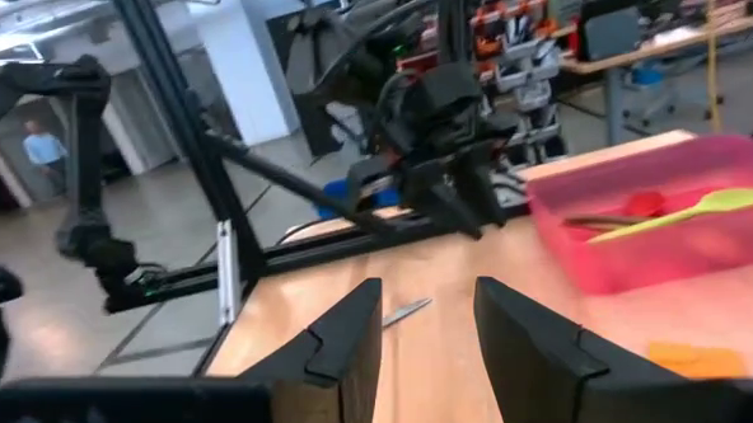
Q1. Does reaching the pink tray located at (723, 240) mean moving the hand left or right?
A1. right

Q2. Along the tool's pointing axis, how far past the tip is the pink tray? Answer in mm. Roughly is fine. Leave out the unit.
A2. 240

